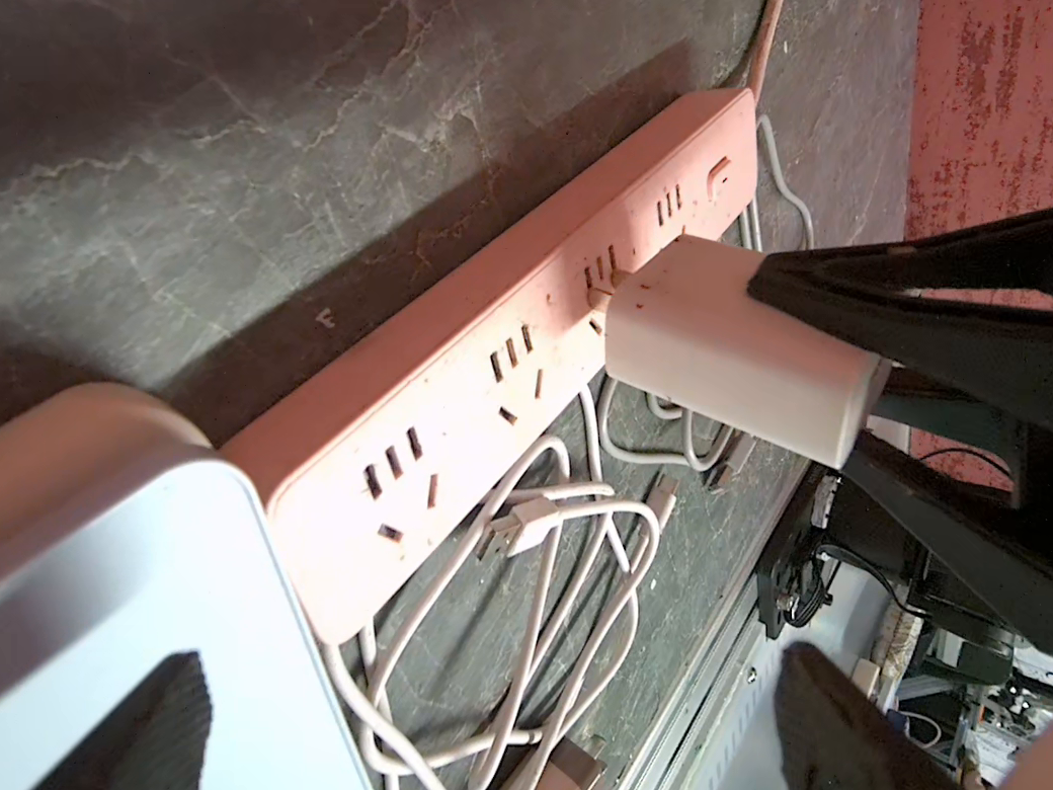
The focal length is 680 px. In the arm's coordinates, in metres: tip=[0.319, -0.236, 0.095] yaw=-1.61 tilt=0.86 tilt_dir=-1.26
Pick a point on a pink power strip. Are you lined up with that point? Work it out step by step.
Pink power strip: pixel (392, 441)
Spot straight below the gripper: (276, 532)
Gap right in the picture: about 0.029 m
Gap up in the picture: about 0.009 m
Picture right, in the arm's axes = (cos(yaw), sin(yaw)) = (cos(-1.61), sin(-1.61)) = (-0.039, -0.999)
Picture up, in the arm's axes = (-sin(yaw), cos(yaw)) = (0.999, -0.039)
Move = gap right * picture right + gap up * picture up = 0.029 * (-0.039, -0.999) + 0.009 * (0.999, -0.039) = (0.008, -0.029) m
New position = tip + move = (0.319, -0.236) + (0.008, -0.029) = (0.327, -0.265) m
Length of the move = sqrt(0.008^2 + (-0.029)^2) = 0.030 m
Lined up (within 0.02 m)? 0.030 >= 0.02, so no
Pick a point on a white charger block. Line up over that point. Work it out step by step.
White charger block: pixel (710, 347)
Spot straight below the gripper: (276, 532)
Gap right in the picture: about 0.085 m
Gap up in the picture: about 0.025 m
Picture right, in the arm's axes = (cos(yaw), sin(yaw)) = (cos(-1.61), sin(-1.61)) = (-0.039, -0.999)
Picture up, in the arm's axes = (-sin(yaw), cos(yaw)) = (0.999, -0.039)
Move = gap right * picture right + gap up * picture up = 0.085 * (-0.039, -0.999) + 0.025 * (0.999, -0.039) = (0.022, -0.086) m
New position = tip + move = (0.319, -0.236) + (0.022, -0.086) = (0.341, -0.322) m
Length of the move = sqrt(0.022^2 + (-0.086)^2) = 0.089 m
Lined up before the move (within 0.02 m)? 0.089 >= 0.02, so no
